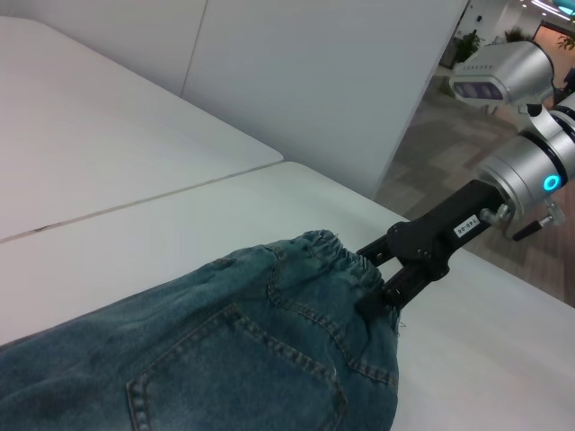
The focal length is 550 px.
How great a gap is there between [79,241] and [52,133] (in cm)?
22.1

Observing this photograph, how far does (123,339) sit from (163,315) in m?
0.033

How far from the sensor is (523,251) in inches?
111.71

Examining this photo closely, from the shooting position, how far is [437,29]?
0.752m

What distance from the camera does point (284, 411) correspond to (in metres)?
0.348

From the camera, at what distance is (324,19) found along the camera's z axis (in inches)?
31.71

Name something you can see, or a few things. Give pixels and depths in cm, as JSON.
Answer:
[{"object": "shorts", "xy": [234, 359], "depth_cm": 36.8}, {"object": "white wall panel", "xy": [314, 81], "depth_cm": 83.5}]

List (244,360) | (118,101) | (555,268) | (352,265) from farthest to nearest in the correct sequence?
1. (555,268)
2. (118,101)
3. (352,265)
4. (244,360)

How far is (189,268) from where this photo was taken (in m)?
0.473

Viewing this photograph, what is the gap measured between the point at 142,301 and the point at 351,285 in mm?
164

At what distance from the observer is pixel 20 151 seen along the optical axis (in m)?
0.556

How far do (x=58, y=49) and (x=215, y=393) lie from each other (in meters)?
0.763

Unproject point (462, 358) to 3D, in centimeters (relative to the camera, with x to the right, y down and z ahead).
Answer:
(16.4, 12.8, 50.1)

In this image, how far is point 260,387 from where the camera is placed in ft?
1.176

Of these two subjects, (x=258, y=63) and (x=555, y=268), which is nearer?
(x=258, y=63)

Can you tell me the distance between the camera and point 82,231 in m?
0.468

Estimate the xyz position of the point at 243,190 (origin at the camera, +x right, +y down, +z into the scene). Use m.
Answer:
(-0.047, -0.033, 0.664)

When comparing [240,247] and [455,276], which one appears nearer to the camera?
[240,247]
